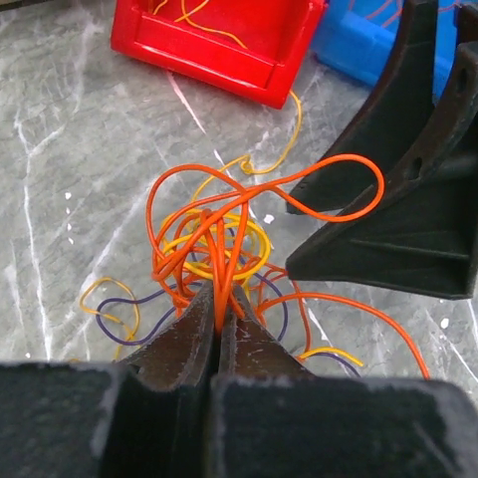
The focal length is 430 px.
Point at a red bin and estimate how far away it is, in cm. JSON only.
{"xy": [272, 24], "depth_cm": 34.7}
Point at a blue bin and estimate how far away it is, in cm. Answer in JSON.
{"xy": [352, 40], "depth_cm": 30.3}
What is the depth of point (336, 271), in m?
0.20
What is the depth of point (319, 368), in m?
0.26
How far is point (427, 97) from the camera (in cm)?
20.3
